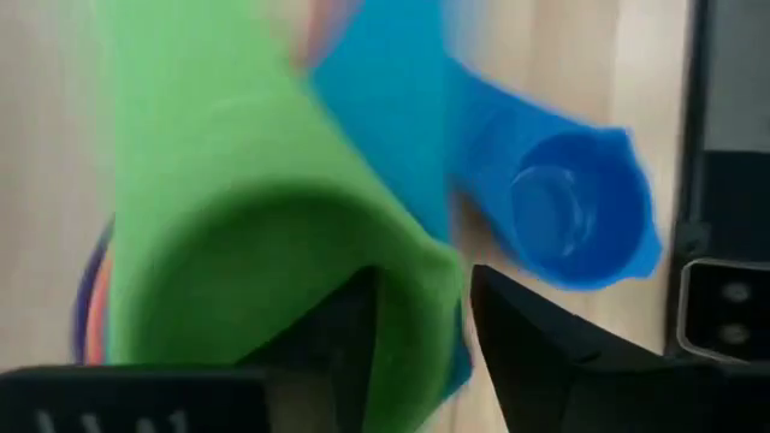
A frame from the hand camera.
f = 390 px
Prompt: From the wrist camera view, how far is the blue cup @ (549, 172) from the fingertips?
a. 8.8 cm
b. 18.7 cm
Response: a.

